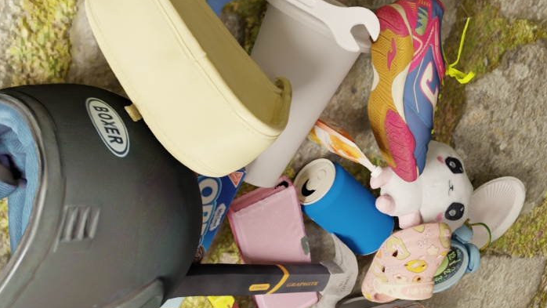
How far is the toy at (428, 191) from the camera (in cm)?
101.2
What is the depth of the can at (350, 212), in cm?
97.7
